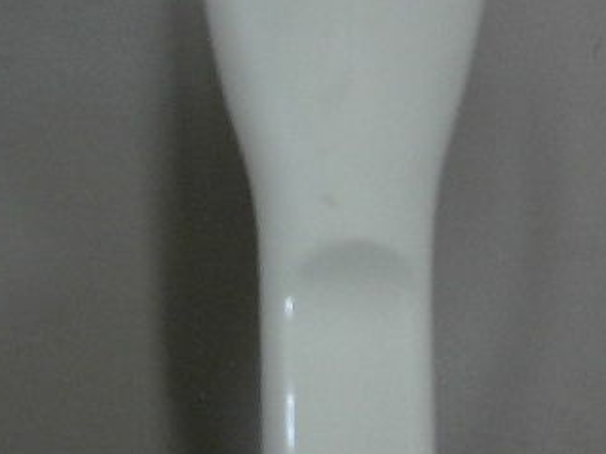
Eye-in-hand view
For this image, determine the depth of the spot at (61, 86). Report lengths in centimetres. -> 27.8
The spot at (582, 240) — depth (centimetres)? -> 30.5
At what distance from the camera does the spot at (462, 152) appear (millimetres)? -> 296
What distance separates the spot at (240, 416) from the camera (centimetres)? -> 30.0
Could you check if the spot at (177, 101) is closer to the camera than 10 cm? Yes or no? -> no
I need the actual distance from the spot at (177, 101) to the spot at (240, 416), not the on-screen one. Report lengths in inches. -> 4.2
